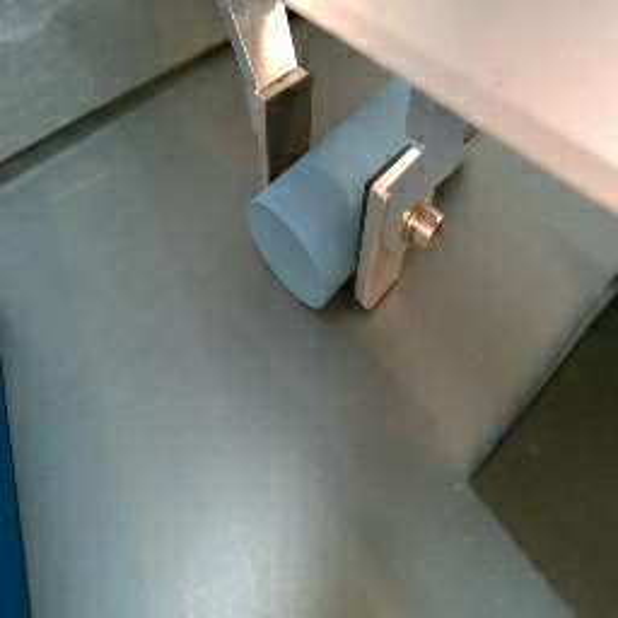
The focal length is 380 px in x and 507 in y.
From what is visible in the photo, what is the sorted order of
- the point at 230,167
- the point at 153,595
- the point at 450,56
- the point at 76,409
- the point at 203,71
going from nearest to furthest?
the point at 450,56 < the point at 153,595 < the point at 76,409 < the point at 230,167 < the point at 203,71

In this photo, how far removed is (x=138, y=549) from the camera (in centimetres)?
10.9

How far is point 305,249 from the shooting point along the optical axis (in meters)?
0.129

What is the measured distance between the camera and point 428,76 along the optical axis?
0.225ft

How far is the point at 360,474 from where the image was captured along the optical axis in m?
0.115

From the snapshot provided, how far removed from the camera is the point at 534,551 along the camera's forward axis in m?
0.099

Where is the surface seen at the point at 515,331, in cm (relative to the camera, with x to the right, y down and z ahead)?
(7.6, 0.5, 13.3)

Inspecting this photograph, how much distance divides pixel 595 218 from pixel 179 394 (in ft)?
0.565

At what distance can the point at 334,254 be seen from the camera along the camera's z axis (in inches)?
5.19

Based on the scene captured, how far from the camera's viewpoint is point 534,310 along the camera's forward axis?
0.450ft

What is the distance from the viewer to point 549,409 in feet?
0.242

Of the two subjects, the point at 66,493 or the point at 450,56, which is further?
the point at 66,493

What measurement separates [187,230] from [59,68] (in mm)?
98

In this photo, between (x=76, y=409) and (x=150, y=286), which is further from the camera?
(x=150, y=286)

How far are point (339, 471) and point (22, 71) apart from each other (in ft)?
0.662

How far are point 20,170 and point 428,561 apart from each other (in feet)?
0.721

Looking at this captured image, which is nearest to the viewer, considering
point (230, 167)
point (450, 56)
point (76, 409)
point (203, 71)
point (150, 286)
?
point (450, 56)

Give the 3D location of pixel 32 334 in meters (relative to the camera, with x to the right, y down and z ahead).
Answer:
(-0.104, 0.007, 0.144)

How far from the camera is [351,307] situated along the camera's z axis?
0.465 feet

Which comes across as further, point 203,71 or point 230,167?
point 203,71

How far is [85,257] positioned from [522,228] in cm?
18.3

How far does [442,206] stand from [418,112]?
6.9 cm

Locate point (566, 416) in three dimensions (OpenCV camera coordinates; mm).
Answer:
(50, 15, 71)
